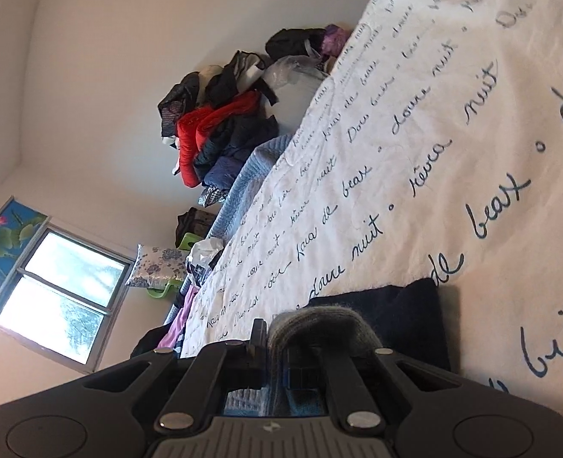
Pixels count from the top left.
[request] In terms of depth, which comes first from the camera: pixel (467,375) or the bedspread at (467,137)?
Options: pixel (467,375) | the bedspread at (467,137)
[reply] pixel (467,375)
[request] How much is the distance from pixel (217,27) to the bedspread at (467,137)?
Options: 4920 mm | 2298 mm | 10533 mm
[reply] 2298 mm
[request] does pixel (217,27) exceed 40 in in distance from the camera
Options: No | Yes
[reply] Yes
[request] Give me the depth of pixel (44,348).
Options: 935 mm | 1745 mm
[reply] 1745 mm
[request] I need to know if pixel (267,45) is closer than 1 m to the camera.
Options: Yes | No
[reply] No
